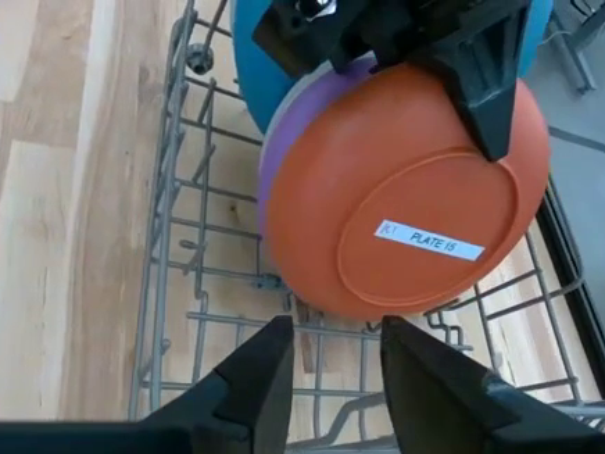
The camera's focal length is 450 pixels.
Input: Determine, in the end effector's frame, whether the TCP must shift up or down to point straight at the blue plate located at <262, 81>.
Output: up
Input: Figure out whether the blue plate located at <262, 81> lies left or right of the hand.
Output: left
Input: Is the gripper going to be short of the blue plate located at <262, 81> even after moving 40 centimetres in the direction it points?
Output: no
